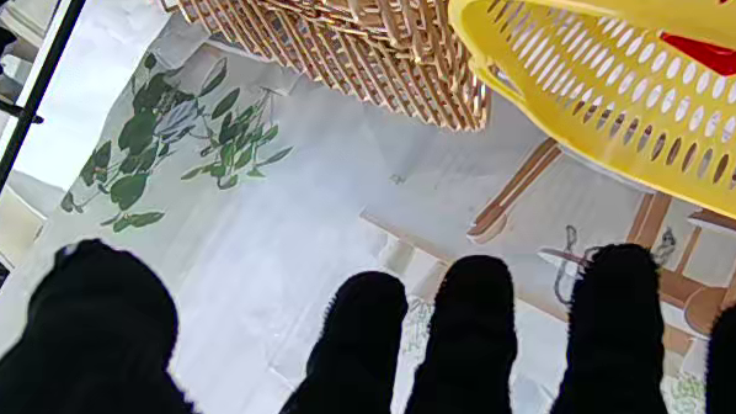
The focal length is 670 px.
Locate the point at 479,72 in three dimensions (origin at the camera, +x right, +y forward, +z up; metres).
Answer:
(0.043, 0.253, 0.051)

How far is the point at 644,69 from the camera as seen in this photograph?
0.279 m

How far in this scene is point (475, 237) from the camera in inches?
30.12

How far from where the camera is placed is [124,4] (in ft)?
4.087

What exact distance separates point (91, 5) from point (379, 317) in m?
1.309

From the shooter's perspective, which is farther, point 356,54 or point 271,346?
point 271,346

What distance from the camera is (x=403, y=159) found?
838 mm

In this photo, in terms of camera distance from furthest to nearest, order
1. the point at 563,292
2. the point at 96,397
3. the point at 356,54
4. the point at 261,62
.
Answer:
the point at 261,62
the point at 563,292
the point at 356,54
the point at 96,397

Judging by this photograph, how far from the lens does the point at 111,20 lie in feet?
4.122

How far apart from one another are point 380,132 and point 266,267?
0.228 metres

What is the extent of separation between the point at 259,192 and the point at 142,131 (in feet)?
0.969

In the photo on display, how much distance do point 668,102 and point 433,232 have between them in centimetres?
51.9

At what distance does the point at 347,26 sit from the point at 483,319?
360 mm

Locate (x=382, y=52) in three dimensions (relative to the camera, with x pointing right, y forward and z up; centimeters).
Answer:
(1.1, 44.8, 10.2)

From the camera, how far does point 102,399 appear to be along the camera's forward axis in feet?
0.216

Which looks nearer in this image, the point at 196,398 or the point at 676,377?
the point at 676,377

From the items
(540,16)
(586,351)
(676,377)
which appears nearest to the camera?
(586,351)

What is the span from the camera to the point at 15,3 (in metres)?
1.452

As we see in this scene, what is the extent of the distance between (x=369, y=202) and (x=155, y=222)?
0.362m

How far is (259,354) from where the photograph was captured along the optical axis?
0.835 metres

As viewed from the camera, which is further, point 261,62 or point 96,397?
point 261,62

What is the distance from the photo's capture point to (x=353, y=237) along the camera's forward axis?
0.830 meters

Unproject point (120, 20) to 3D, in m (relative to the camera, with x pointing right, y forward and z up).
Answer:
(-0.438, 1.246, 0.331)
